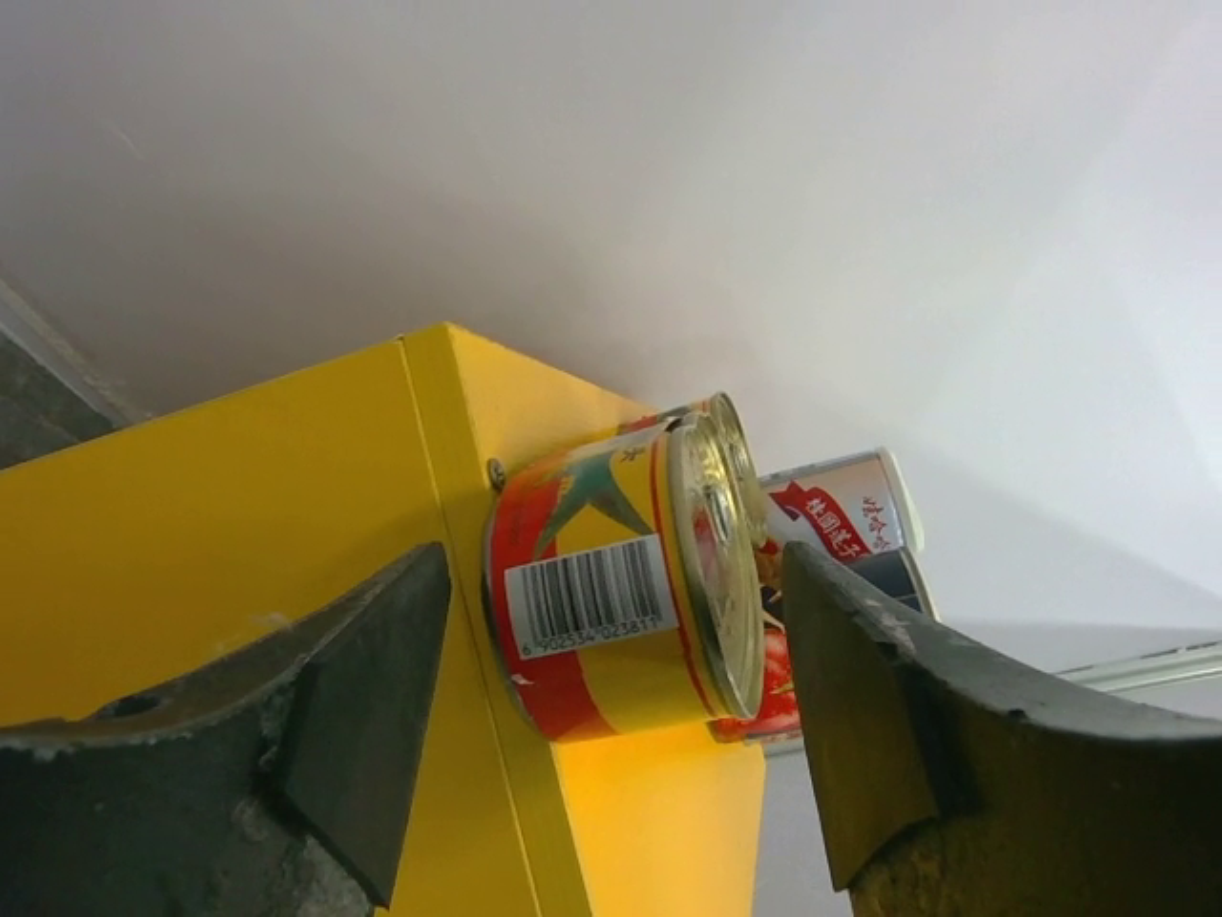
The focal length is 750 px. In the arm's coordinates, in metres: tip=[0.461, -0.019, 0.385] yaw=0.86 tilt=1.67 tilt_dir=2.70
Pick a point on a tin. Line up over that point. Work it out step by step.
Tin: pixel (625, 619)
Spot straight below the gripper: (610, 553)
Offset right in the picture ≈ 0.008 m
Offset up in the picture ≈ -0.010 m
Picture right, in the arm's axes = (cos(yaw), sin(yaw)) = (cos(0.86), sin(0.86)) = (0.652, 0.758)
Picture up, in the arm's axes = (-sin(yaw), cos(yaw)) = (-0.758, 0.652)
Move = offset right * picture right + offset up * picture up = 0.008 * (0.652, 0.758) + (-0.010) * (-0.758, 0.652) = (0.013, 0.000) m
Target = tip + move = (0.461, -0.019) + (0.013, 0.000) = (0.474, -0.019) m
Distance to move = sqrt(0.013^2 + 0.000^2) = 0.013 m
Lined up already (within 0.02 m)? 0.013 < 0.02, so yes
